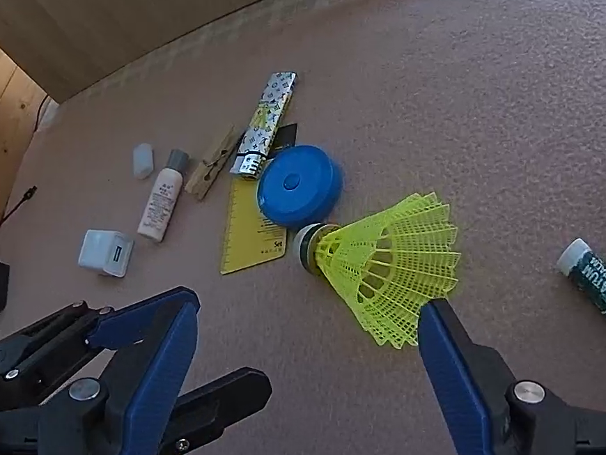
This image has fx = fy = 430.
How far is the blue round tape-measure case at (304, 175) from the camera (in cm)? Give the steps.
Actual size ≈ 4.8 cm
Opposite edges: (280, 224), (318, 148)
Apparent size = √((318 − 280)² + (224 − 148)²) = 85 px
Depth = focal length × actual size ÷ apparent size = 430 × 4.8 ÷ 85 = 24.3 cm
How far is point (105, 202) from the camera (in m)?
0.389
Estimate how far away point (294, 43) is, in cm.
32.1
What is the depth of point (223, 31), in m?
0.397
